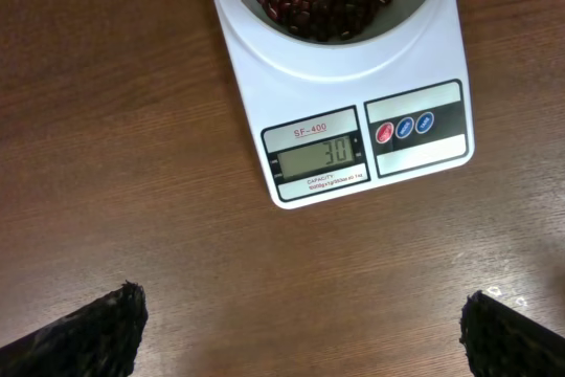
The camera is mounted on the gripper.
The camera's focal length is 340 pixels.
To look directly at the red button at <385, 131>, should a person sharing the camera's viewpoint turn right or left?
right

If a laser pointer's dot moved from the display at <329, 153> to the blue button at <427, 119> on a screen displaying this picture, would it travel left or right?
right

Picture this frame reflected across its horizontal center line. On which side of the display, right or left, does the blue button at <427, 119> land?
right

